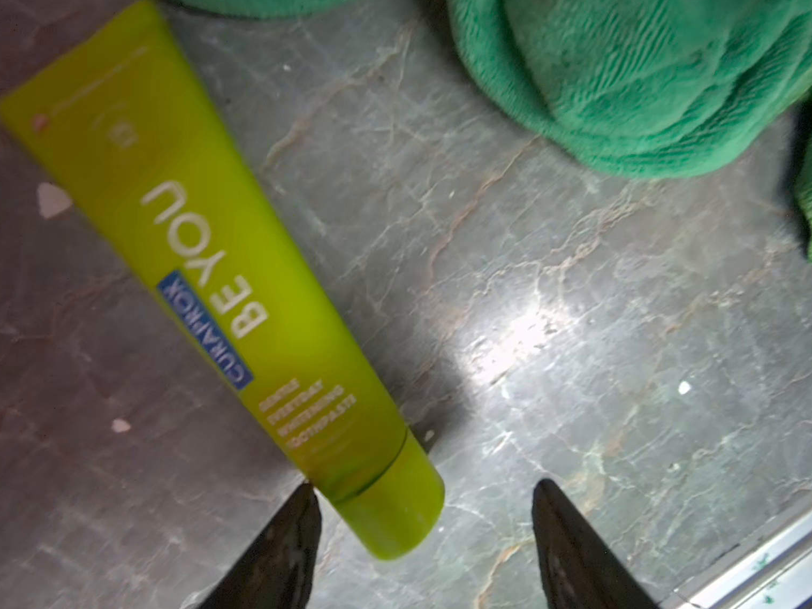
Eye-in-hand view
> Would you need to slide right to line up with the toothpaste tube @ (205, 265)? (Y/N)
N
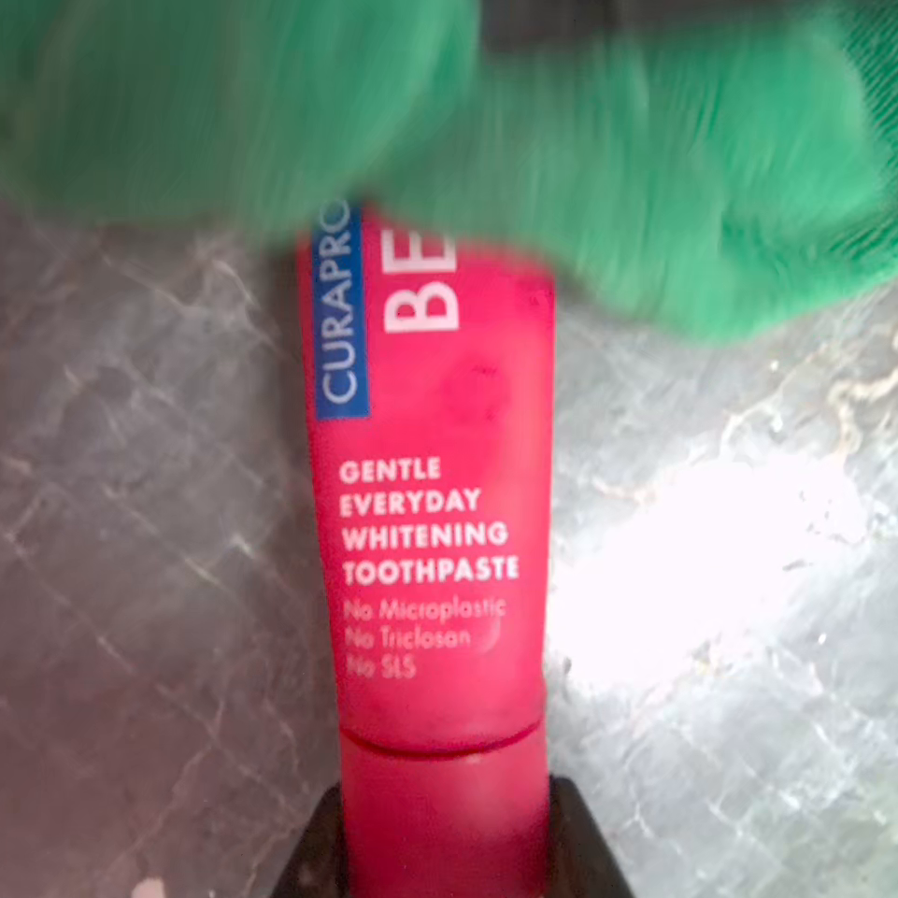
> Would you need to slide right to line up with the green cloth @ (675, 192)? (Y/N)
Y
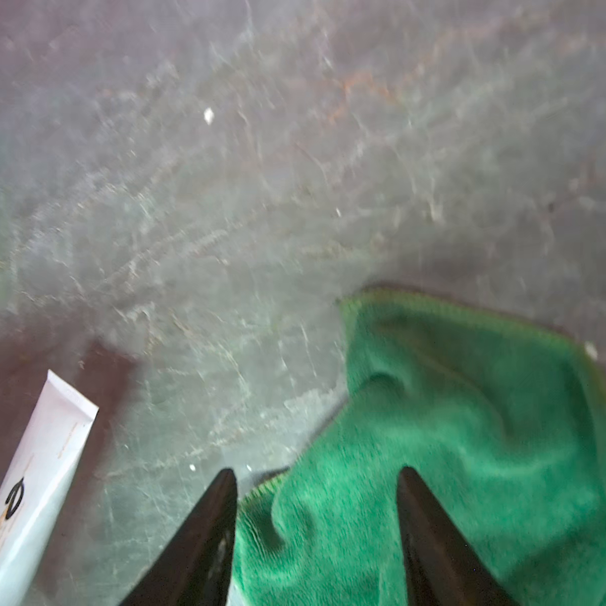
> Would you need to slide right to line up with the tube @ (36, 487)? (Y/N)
N
